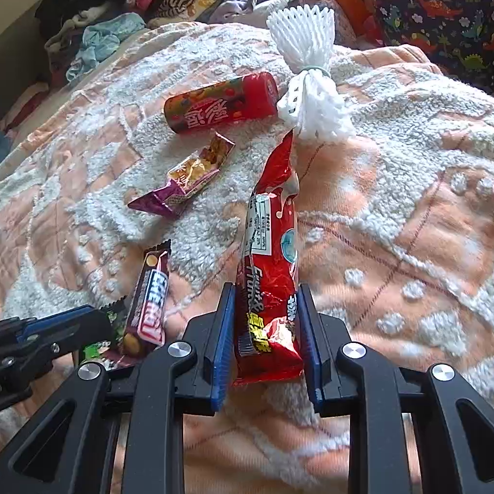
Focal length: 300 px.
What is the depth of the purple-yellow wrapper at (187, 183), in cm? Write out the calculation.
Real size ≈ 2.5 cm
Opposite edges: (174, 167), (197, 195)
Size in the image = √((197 − 174)² + (195 − 167)²) = 36 px
Depth = focal length × real size / size in the image = 300 × 2.5 / 36 = 20.8 cm
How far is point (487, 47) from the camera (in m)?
0.637
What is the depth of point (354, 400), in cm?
6.4
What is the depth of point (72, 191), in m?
0.261
